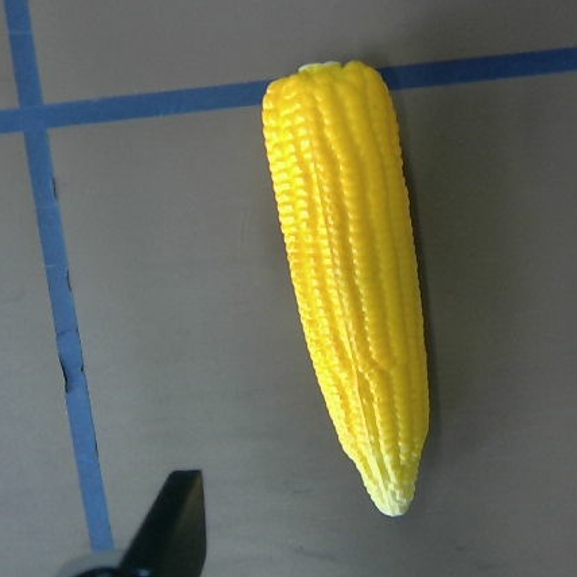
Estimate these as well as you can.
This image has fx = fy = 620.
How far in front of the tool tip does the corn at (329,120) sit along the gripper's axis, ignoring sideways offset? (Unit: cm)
6.8

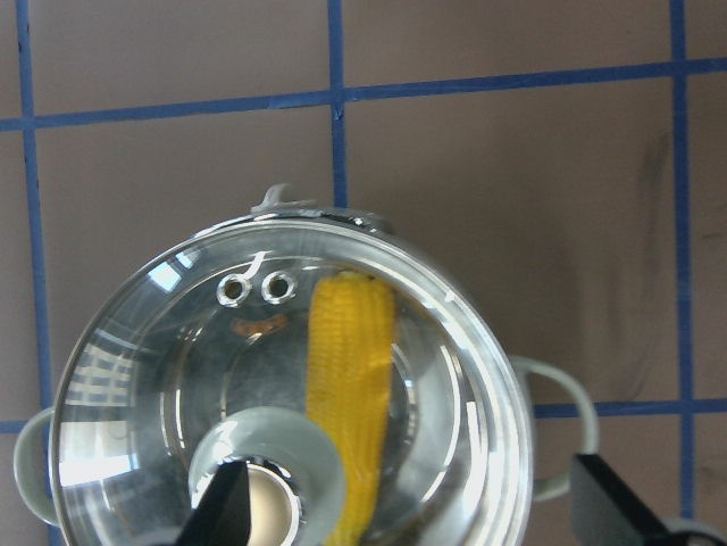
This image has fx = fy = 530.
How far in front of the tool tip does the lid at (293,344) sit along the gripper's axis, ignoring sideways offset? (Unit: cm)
19.9

